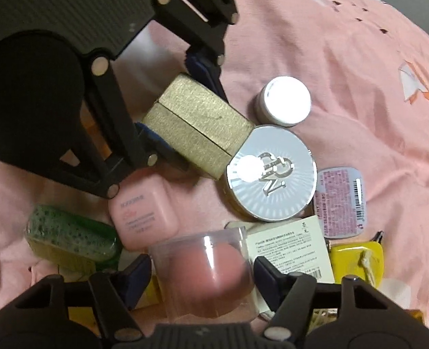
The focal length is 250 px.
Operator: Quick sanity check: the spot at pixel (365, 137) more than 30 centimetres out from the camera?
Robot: No.
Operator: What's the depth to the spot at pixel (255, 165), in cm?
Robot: 18.0
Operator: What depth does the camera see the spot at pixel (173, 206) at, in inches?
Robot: 6.6
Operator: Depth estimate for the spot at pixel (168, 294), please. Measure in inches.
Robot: 5.0
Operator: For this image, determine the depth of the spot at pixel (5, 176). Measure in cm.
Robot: 13.7
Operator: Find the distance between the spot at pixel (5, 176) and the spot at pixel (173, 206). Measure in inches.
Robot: 5.0
